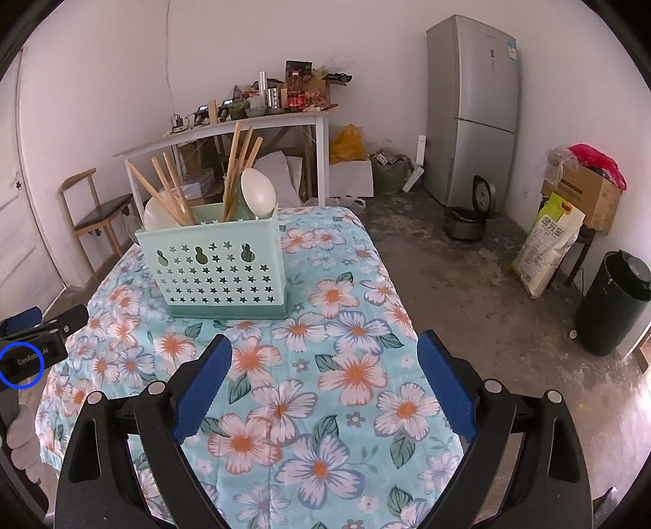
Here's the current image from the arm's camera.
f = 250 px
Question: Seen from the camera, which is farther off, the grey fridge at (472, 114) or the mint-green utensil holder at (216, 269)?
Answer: The grey fridge is more distant.

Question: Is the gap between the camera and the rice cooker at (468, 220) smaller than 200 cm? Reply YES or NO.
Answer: YES

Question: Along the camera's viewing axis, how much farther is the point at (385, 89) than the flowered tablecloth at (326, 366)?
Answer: Close to 149.5 cm.

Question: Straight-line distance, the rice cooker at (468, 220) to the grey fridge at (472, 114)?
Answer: Roughly 85.9 cm in a straight line.

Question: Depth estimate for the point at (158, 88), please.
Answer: About 159.9 cm.

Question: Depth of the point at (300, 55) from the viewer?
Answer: It's roughly 159.7 cm from the lens.

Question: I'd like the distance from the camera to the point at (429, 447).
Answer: Looks like 17.7 cm.

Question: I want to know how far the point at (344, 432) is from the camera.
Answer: 20.0 cm from the camera.

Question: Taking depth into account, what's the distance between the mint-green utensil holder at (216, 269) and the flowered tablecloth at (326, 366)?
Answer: Around 17.2 cm.

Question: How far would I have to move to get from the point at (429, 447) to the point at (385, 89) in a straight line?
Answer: Around 241.7 cm.

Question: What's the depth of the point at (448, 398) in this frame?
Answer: Approximately 7.4 cm.

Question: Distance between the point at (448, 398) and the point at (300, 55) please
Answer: My estimate is 246.2 cm.

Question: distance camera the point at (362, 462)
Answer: Close to 17.3 cm.

